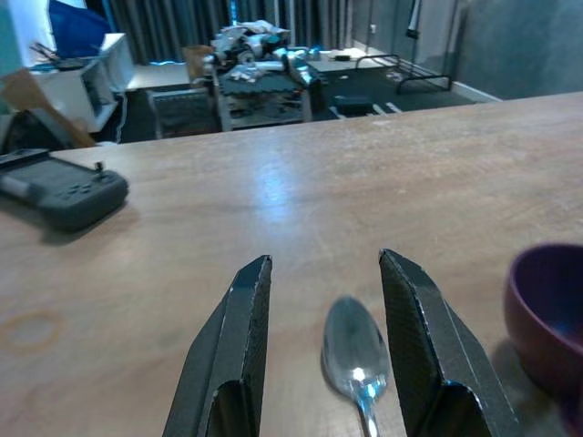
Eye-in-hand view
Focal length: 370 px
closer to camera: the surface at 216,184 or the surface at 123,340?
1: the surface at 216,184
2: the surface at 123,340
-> 2
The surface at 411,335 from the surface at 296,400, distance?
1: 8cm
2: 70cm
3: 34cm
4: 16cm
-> 4
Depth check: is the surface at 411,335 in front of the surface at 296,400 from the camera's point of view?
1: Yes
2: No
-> 1
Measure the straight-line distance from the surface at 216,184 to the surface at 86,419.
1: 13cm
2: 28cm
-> 2
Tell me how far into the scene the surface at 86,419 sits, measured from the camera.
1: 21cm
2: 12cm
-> 1
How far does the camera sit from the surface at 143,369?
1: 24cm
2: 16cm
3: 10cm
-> 1
